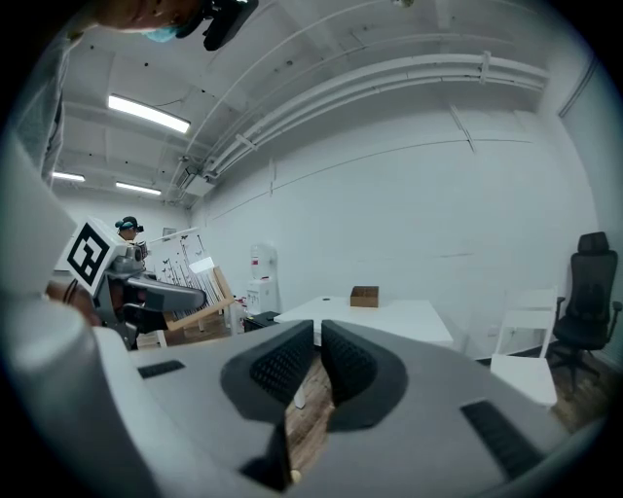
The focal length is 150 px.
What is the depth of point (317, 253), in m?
1.642
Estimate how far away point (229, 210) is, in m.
2.763
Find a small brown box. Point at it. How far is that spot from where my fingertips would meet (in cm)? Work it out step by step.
Where the fingertips would meet: at (305, 316), depth ≈ 10.7 cm
Small brown box: at (364, 296), depth ≈ 100.9 cm
Ahead = object depth - fingertip depth = 100.9 - 10.7 = 90.2 cm
Right of the fingertips ≈ 36.7 cm
Down from the fingertips ≈ 30.0 cm
Total distance = √(ahead² + right² + down²) = √(90.2² + 36.7² + 30.0²) = 101.9 cm
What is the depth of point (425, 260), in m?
1.096
